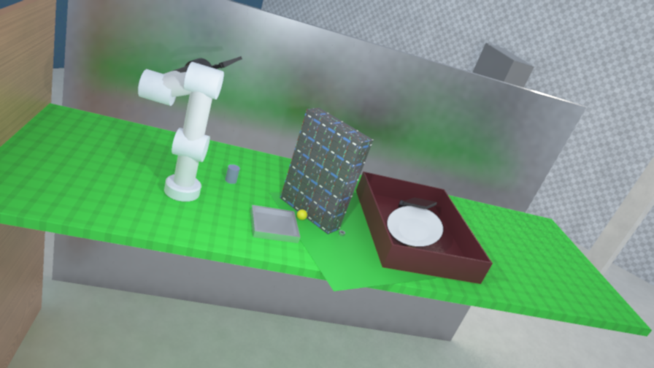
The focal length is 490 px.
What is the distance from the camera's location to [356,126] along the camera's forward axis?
6.064ft

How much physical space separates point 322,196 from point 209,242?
331mm

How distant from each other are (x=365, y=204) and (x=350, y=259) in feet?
0.914

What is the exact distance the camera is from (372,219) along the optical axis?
142.5 cm

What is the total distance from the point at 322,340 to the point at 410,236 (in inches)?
40.43

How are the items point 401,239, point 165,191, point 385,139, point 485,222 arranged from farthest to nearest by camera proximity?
point 385,139
point 485,222
point 401,239
point 165,191

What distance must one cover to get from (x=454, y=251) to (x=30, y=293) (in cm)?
147.9

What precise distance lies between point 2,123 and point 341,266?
92.3cm

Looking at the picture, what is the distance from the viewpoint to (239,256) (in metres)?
1.153

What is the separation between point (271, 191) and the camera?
1459 millimetres

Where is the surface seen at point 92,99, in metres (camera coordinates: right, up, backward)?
(-0.817, 0.293, -1.699)

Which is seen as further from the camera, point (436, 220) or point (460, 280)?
point (436, 220)

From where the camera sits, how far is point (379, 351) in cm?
227.2

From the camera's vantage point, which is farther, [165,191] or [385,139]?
[385,139]

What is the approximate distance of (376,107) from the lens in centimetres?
181.9

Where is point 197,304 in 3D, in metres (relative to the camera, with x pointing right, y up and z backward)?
(-0.580, -0.537, -2.185)

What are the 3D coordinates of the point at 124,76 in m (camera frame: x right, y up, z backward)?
(-0.693, 0.368, -1.670)

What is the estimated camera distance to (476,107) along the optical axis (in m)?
1.859

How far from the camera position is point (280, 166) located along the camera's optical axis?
5.306 ft

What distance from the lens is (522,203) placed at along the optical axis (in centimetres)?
210.2

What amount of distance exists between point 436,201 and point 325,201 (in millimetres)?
524

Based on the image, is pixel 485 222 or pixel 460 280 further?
pixel 485 222

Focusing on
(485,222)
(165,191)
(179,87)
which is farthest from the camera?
(485,222)
